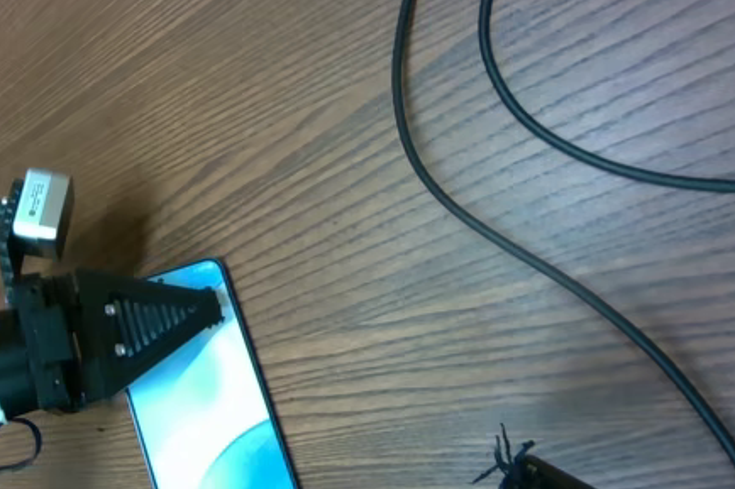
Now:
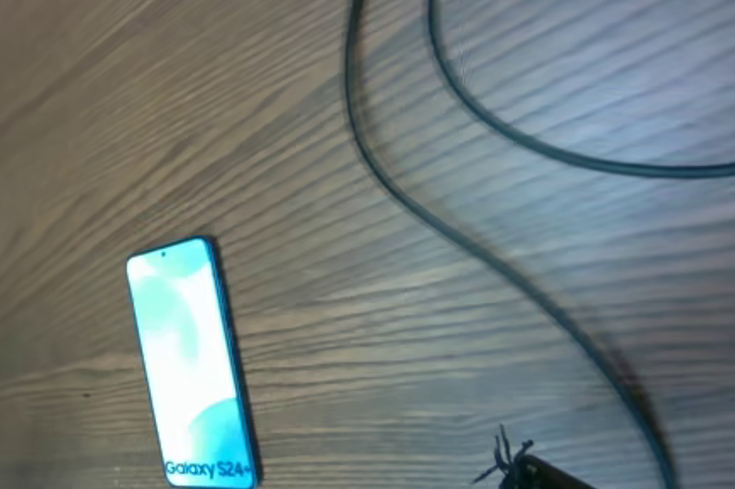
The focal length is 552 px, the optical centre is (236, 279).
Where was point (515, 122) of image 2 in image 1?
[576, 139]
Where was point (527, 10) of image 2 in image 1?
[586, 28]
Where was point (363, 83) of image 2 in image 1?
[411, 101]
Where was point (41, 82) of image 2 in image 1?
[59, 102]
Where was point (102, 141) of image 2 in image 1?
[125, 161]
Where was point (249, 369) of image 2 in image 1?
[285, 398]
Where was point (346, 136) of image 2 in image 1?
[394, 154]
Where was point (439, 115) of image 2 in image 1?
[494, 133]
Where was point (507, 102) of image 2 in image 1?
[566, 118]
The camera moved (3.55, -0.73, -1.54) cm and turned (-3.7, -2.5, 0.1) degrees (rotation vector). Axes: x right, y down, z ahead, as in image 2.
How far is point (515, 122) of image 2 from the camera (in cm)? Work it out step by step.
In image 1: (576, 139)
Lens distortion: small
With the camera's turn undone = (576, 139) rotated by (3.7, 2.5, -0.1) degrees = (617, 95)
Parallax in x = 617 - 515 = 102 px
Pixels from centre = 617 - 236 = 381 px
Depth = (focal length * move right - pixels from centre * move ahead) / parallax = (552 * 3.55 - 381 * (-1.54)) / 102 = (1959.6 - (-586.74)) / 102 = 2546.34 / 102 = 25.0 cm
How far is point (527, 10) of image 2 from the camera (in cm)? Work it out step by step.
In image 1: (586, 28)
Lens distortion: small
With the camera's turn undone = (586, 28) rotated by (3.7, 2.5, -0.1) degrees = (633, -26)
Parallax in x = 633 - 527 = 106 px
Pixels from centre = 633 - 236 = 397 px
Depth = (focal length * move right - pixels from centre * move ahead) / parallax = (552 * 3.55 - 397 * (-1.54)) / 106 = (1959.6 - (-611.38)) / 106 = 2570.98 / 106 = 24.3 cm
